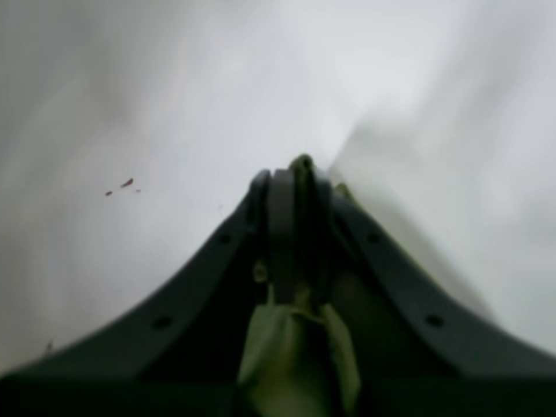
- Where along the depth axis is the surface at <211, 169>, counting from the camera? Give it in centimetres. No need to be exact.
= 23
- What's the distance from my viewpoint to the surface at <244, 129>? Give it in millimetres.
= 226
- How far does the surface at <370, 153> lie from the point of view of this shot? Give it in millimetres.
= 202
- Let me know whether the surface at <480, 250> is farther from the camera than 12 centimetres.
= yep
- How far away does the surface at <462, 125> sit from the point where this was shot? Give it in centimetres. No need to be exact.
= 19
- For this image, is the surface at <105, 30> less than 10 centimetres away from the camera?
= nope
